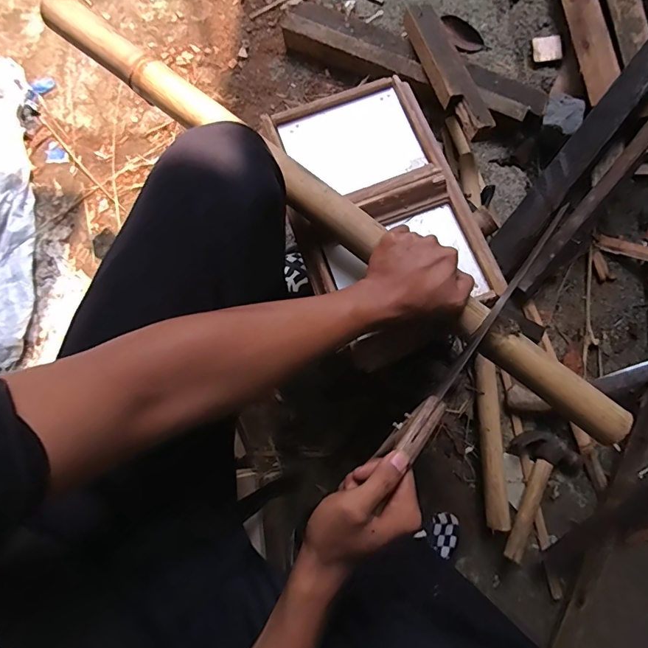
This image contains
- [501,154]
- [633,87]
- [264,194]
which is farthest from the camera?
[501,154]

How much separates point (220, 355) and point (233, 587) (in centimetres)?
23.9

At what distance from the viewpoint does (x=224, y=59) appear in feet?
3.121

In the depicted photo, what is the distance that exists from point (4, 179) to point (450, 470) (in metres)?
1.063

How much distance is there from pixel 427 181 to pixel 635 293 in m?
0.543

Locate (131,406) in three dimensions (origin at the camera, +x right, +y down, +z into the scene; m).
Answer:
(-0.120, 0.051, 0.286)

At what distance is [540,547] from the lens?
731 millimetres

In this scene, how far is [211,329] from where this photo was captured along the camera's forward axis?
1.108 ft

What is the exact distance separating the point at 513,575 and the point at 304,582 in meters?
0.558

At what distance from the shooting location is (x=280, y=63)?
0.929m

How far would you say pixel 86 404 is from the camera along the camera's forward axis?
26.2cm

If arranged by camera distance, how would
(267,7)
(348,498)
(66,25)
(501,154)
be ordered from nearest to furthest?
(348,498) < (66,25) < (501,154) < (267,7)

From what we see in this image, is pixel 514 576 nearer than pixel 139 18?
Yes

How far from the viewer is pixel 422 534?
0.716 m

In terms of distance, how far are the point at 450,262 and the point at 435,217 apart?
0.431ft

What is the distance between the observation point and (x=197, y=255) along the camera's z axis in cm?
39.3

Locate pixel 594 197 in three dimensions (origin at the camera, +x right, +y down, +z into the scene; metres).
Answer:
(0.477, -0.222, 0.715)

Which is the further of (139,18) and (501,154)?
(139,18)

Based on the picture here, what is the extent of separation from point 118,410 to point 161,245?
166mm

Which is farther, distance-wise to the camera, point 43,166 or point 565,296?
point 43,166

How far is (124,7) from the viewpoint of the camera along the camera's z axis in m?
0.988

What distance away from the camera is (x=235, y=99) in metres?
0.930

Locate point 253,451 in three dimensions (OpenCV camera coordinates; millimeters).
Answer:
(-127, 235, 829)
